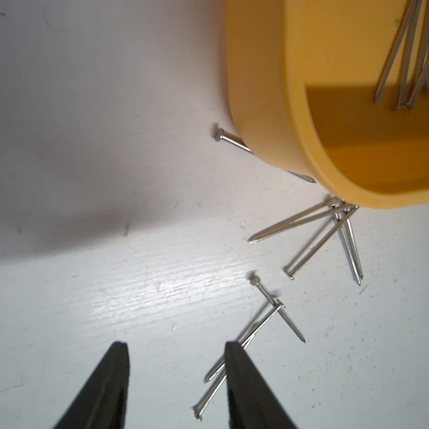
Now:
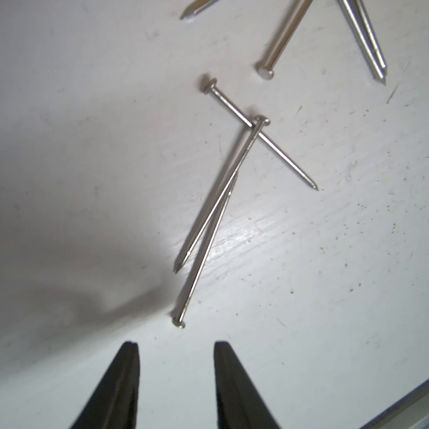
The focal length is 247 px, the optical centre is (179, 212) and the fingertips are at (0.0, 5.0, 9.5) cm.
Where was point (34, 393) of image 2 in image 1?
out of view
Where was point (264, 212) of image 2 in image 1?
[268, 351]
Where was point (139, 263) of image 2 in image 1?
[183, 373]
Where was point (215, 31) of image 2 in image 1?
[265, 248]
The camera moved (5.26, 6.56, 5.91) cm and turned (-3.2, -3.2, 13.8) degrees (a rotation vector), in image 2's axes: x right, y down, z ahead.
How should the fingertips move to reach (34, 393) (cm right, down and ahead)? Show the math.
Same point in image 1: out of view, so can't triangulate
Estimated depth ≈ 10.9 cm
Right of the camera ≈ -6.4 cm
Down from the camera ≈ 7.5 cm
Offset = (right, down, depth) − fingertips = (-6.4, 7.5, 10.9) − (0.0, 5.0, 9.5) = (-6.4, 2.5, 1.4) cm
If I closed now, would that point be between the fingertips? no
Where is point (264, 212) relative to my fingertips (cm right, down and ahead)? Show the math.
Same point in image 1: (268, 351)
Lens distortion: small, but non-square pixels can throw off triangulation
Estimated depth ≈ 12.1 cm
Right of the camera = (x − centre x) × depth ÷ focal length = (264 − 179) × 12.1 ÷ 247 = 4.2 cm
Down from the camera = (y − centre y) × depth ÷ focal length = (212 − 212) × 12.1 ÷ 247 = 0.0 cm
Offset = (right, down, depth) − fingertips = (4.2, 0.0, 12.1) − (0.0, 5.0, 9.5) = (4.2, -5.0, 2.6) cm
If I closed now, would that point be between the fingertips? no
